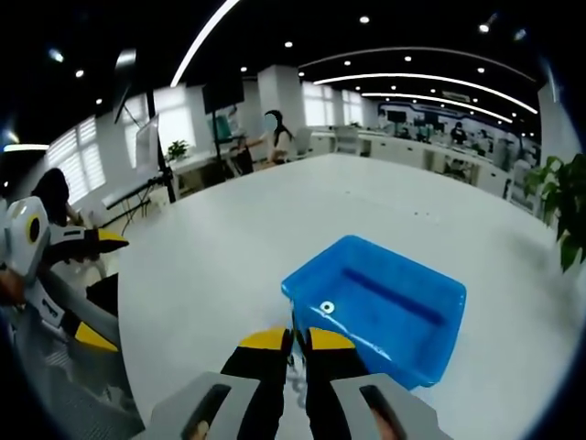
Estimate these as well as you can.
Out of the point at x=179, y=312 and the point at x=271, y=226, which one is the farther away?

point at x=271, y=226

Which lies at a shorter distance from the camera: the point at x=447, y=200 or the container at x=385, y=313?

container at x=385, y=313

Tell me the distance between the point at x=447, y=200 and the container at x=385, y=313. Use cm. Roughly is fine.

48

